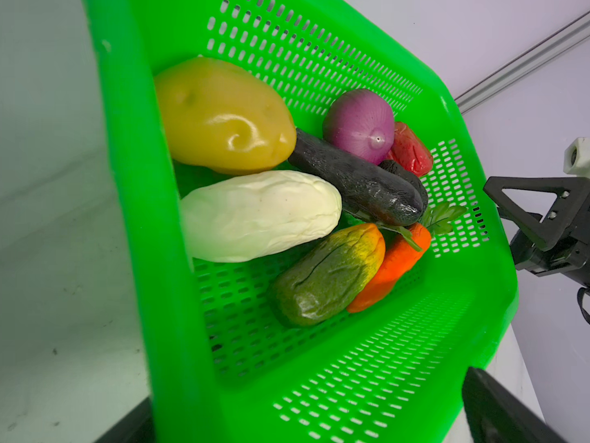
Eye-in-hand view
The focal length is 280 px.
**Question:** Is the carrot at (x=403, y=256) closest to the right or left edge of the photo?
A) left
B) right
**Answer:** B

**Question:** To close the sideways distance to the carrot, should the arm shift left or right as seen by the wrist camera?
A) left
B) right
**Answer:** B

